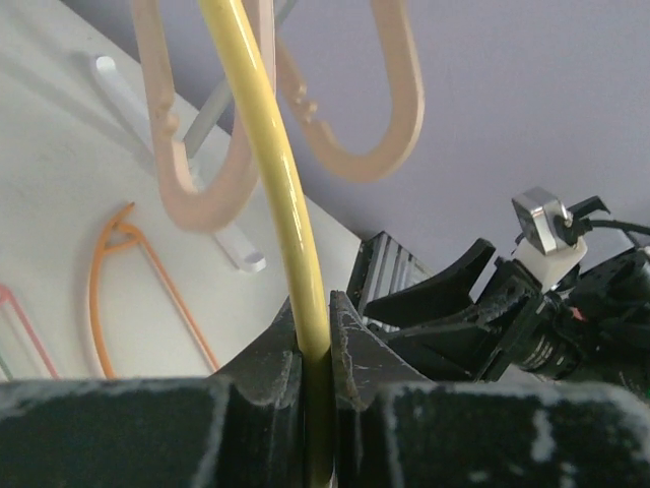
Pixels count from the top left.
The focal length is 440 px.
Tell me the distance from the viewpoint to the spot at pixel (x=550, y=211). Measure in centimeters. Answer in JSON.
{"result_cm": 31.7}
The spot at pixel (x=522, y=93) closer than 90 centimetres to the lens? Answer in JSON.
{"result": true}
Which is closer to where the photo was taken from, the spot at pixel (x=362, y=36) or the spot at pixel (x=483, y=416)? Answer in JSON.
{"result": "spot at pixel (x=483, y=416)"}
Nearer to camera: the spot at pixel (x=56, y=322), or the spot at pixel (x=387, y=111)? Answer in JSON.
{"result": "spot at pixel (x=56, y=322)"}
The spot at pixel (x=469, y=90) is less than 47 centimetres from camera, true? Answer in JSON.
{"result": false}
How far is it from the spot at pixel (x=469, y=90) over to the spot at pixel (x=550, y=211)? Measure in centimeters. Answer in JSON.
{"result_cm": 37.7}
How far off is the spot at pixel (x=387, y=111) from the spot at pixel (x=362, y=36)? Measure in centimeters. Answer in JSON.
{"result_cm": 11.9}
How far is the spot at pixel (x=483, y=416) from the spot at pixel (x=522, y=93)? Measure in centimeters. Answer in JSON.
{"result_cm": 68.2}
